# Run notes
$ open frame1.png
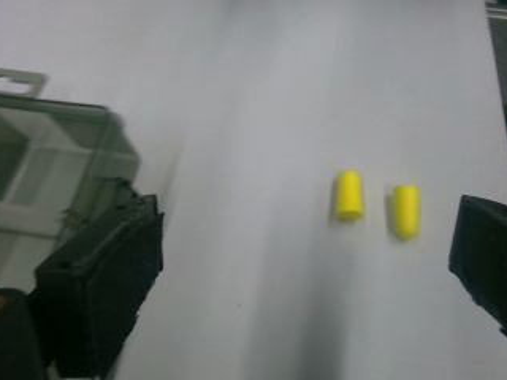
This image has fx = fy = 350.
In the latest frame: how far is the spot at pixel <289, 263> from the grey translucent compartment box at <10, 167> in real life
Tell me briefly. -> Around 149 mm.
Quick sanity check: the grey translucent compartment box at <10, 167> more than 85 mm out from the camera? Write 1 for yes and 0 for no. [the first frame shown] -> 1
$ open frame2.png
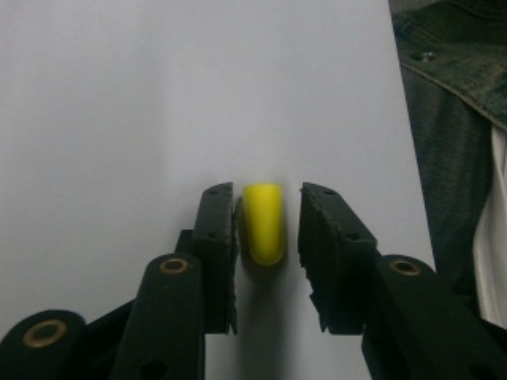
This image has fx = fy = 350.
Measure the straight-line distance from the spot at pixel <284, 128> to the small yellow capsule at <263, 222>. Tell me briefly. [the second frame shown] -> Roughly 39 mm.
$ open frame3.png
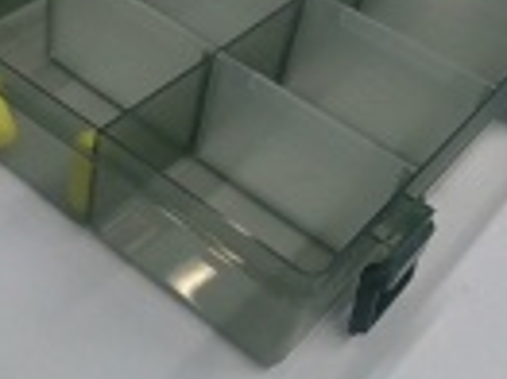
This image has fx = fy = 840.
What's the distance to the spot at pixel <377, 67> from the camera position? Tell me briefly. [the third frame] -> About 270 mm from the camera.
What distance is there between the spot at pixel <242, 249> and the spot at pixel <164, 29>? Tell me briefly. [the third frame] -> Just about 82 mm.
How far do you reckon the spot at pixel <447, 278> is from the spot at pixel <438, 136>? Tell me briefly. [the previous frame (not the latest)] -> Best guess: 85 mm.
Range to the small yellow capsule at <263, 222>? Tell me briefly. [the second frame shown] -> I'd say 105 mm.
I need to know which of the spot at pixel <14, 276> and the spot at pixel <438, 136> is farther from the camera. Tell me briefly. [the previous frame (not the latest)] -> The more distant is the spot at pixel <438, 136>.
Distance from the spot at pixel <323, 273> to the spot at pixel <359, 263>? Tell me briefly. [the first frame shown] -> About 17 mm.
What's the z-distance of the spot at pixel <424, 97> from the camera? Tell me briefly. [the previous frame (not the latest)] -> Maybe 224 mm.
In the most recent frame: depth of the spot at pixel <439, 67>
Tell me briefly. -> That's 259 mm.
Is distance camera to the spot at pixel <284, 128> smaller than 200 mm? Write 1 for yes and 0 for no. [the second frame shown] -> 1
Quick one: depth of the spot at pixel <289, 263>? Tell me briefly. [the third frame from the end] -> Roughly 163 mm from the viewpoint.
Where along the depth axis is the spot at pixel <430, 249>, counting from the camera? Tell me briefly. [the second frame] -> I'd say 125 mm.
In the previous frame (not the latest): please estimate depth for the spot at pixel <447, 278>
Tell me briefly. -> Roughly 202 mm.
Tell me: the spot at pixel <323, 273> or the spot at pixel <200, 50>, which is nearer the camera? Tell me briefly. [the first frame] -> It's the spot at pixel <323, 273>.
